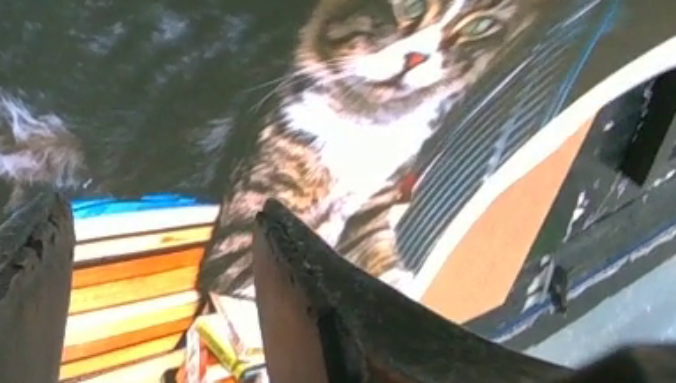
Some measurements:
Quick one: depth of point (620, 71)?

13 in

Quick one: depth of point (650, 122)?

19 in

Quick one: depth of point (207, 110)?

10 in

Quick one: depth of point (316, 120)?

11 in

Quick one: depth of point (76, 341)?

11 in

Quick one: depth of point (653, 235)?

25 in

